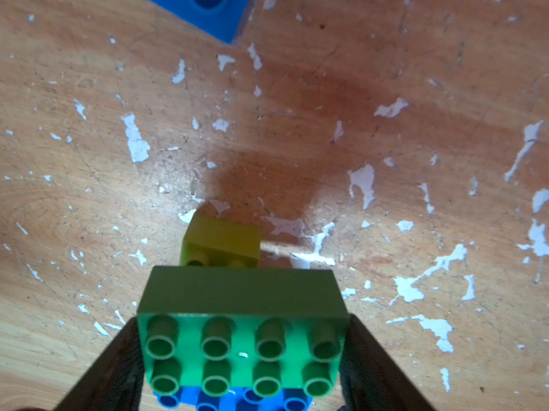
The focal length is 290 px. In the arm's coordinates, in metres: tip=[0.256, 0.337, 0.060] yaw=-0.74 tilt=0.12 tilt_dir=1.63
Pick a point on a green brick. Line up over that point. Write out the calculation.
Green brick: pixel (268, 311)
Going straight down, the gripper lands at: (246, 332)
Gap right in the image ≈ 0.006 m
Gap up in the image ≈ 0.018 m
Image right, in the arm's axes = (cos(yaw), sin(yaw)) = (cos(-0.74), sin(-0.74)) = (0.738, -0.674)
Image up, in the arm's axes = (-sin(yaw), cos(yaw)) = (0.674, 0.738)
Move = gap right × image right + gap up × image up = 0.006 × (0.738, -0.674) + 0.018 × (0.674, 0.738) = (0.017, 0.009) m
New position = tip + move = (0.256, 0.337) + (0.017, 0.009) = (0.273, 0.346) m
Length of the move = √(0.017² + 0.009²) = 0.019 m
Lined up already (within 0.02 m)? 0.019 < 0.02, so yes
